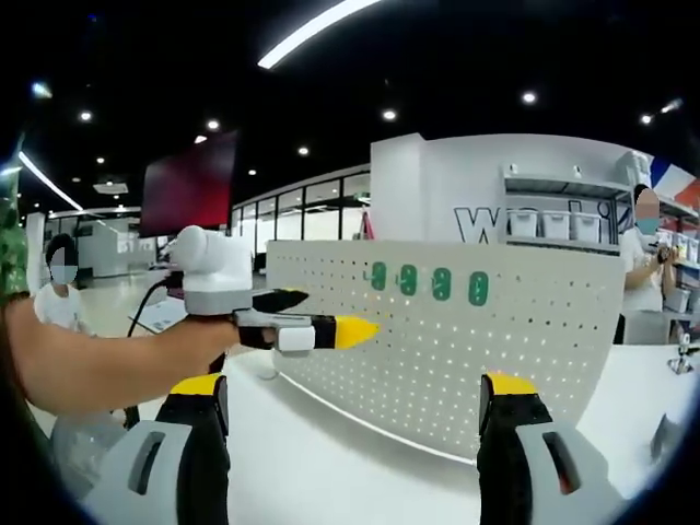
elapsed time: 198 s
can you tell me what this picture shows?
a wide-angle view of a bright workspace where an arm with a yellow-tipped gripper reaches in front of a white pegboard holding four green pieces, with people and shelves in the background.

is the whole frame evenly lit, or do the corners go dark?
the corners go dark, while the middle is brightly lit.

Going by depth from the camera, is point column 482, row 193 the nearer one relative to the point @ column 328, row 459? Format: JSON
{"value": false}

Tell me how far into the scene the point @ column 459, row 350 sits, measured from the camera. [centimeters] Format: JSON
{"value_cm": 29}

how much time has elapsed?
198 seconds have elapsed.

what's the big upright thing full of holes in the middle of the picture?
a white pegboard

